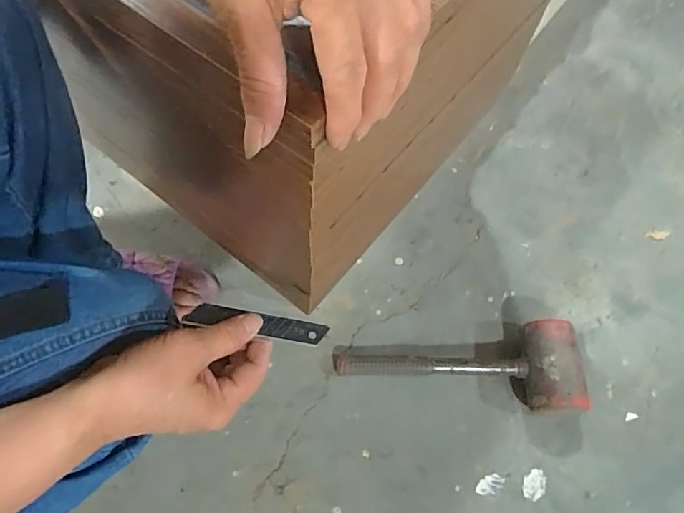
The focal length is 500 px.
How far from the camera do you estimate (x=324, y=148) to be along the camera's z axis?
0.823 feet

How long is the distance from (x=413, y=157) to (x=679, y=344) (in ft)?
1.542

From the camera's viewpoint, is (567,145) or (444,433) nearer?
(444,433)

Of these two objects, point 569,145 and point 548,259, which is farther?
point 569,145

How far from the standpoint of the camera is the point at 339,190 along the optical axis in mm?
319

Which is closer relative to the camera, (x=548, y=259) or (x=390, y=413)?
(x=390, y=413)

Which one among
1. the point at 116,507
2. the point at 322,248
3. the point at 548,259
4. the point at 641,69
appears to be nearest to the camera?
the point at 322,248

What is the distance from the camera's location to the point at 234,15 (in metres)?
0.203

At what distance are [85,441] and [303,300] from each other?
0.215 metres

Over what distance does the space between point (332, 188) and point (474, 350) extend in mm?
401

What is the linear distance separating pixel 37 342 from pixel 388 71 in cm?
26.8

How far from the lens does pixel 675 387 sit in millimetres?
614

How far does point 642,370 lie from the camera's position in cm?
62.5

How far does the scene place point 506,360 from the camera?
1.930 feet

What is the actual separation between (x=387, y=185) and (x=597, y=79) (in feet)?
2.067

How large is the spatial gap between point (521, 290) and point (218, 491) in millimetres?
450

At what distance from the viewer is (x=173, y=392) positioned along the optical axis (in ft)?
0.966

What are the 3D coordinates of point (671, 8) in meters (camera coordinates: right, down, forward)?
(0.625, -0.471, 0.939)

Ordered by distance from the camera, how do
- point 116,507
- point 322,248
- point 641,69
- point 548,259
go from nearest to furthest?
point 322,248, point 116,507, point 548,259, point 641,69

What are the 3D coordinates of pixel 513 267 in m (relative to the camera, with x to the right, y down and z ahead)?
(0.237, 0.015, 0.683)

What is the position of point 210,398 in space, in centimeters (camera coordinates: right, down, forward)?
(-8.1, 8.8, 30.5)

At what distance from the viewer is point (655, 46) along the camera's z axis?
0.890 m

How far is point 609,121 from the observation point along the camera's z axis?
799 mm
